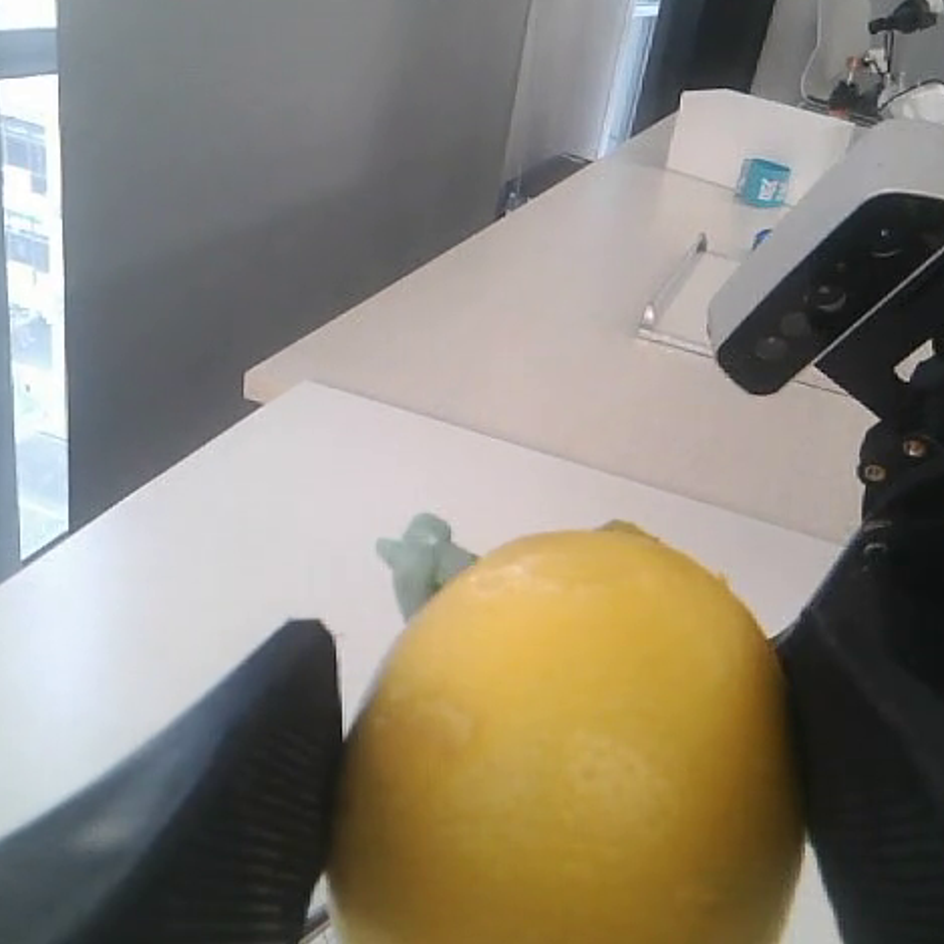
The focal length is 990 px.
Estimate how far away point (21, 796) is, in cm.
41.0
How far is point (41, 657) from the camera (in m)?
0.480
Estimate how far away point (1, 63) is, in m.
0.854
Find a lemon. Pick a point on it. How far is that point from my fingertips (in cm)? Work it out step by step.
Where the fingertips would meet: at (566, 688), depth ≈ 12.0 cm
Lemon: at (576, 759), depth ≈ 9.7 cm
Forward = object depth - fingertip depth = 9.7 - 12.0 = -2.3 cm
Right of the fingertips ≈ 0.1 cm
Down from the fingertips ≈ 0.1 cm
Distance = √(forward² + right² + down²) = √((-2.3)² + 0.1² + 0.1²) = 2.3 cm
